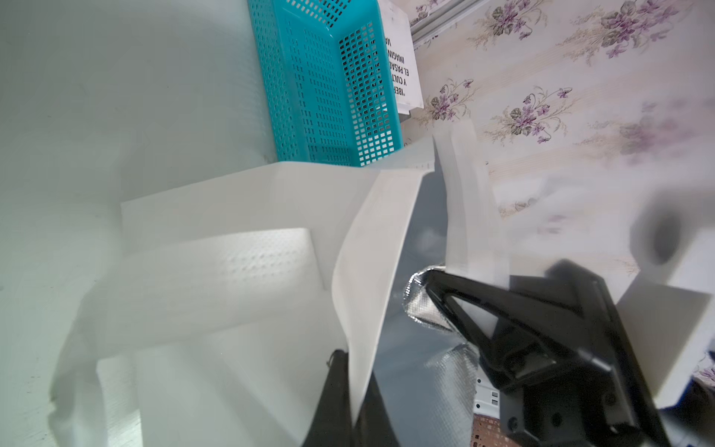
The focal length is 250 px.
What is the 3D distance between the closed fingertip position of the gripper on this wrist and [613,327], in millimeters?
151

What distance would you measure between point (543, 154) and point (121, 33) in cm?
78.6

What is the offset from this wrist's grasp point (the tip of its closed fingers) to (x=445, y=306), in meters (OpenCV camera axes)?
(0.061, 0.002, 0.068)

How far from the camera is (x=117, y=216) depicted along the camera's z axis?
0.253 meters

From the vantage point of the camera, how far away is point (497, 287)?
0.494 ft

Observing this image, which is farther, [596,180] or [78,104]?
[596,180]

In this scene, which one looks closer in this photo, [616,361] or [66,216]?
[616,361]

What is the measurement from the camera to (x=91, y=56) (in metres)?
0.251

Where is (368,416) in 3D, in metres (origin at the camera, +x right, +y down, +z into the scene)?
(0.004, 0.047, 0.064)

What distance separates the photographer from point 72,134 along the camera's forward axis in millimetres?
236

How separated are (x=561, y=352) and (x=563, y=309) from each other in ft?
0.072

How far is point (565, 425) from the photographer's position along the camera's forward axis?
0.433ft

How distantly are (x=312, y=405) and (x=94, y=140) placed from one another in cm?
32.8

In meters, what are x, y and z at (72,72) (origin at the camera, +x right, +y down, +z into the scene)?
(-0.269, -0.133, 0.240)

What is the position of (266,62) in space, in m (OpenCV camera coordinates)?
(-0.124, -0.212, 0.359)

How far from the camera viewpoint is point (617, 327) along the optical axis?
0.457ft

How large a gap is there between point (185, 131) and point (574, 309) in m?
0.398

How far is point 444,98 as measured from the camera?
731 millimetres

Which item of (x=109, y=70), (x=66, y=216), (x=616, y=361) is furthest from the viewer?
(x=109, y=70)

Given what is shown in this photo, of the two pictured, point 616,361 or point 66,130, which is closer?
point 616,361

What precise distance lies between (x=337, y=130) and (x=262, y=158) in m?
0.190

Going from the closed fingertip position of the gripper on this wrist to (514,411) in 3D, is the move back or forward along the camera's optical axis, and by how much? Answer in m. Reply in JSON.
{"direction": "forward", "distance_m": 0.053}

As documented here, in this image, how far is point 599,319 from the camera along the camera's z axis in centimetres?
13.8

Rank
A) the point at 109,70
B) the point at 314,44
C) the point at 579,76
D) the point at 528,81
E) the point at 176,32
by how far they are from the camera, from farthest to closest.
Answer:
1. the point at 528,81
2. the point at 579,76
3. the point at 314,44
4. the point at 176,32
5. the point at 109,70

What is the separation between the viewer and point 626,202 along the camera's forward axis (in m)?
0.529

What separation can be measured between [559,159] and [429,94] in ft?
1.232

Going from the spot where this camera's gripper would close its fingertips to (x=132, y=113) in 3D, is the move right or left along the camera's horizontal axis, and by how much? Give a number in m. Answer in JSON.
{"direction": "left", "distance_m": 0.239}
